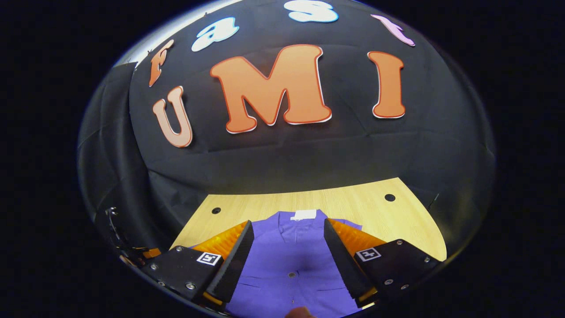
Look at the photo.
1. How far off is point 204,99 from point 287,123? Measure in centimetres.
31 cm.
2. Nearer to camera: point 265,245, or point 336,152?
Point 265,245.
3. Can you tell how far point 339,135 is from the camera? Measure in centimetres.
46 cm.
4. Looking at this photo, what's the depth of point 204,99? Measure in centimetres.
39 cm.
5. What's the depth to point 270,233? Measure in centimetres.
44 cm.
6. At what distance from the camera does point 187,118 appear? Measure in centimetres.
44 cm.
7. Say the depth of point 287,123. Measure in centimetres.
44 cm.
